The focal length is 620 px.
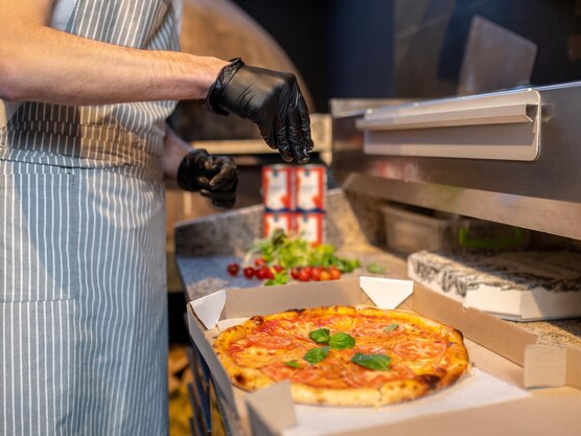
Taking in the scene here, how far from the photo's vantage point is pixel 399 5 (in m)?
3.49

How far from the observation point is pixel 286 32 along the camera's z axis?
6172mm

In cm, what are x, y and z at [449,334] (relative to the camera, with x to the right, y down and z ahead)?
(29, 21, 111)

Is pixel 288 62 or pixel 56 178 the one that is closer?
pixel 56 178

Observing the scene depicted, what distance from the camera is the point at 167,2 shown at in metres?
1.53

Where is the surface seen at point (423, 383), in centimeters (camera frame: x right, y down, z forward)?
(19, 24, 89)

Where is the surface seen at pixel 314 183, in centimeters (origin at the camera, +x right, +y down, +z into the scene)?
(9, -13, 232)

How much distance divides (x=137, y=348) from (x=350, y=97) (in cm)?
438

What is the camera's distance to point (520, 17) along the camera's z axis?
211cm

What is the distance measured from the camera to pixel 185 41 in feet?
12.3

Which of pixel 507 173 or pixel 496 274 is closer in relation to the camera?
pixel 507 173

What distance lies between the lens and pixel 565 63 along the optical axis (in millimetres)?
1795

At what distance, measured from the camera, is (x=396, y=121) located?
65.4 inches

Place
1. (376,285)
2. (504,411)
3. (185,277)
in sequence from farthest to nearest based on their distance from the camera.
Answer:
1. (185,277)
2. (376,285)
3. (504,411)

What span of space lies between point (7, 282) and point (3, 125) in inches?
13.2

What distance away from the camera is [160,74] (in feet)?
3.77

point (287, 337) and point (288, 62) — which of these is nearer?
point (287, 337)

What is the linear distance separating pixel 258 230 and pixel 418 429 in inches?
67.0

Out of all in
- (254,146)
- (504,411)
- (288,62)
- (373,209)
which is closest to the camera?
(504,411)

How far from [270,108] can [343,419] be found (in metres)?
0.60

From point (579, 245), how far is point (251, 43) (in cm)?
281

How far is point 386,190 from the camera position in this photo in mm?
1951

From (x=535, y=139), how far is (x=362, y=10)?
13.8 feet
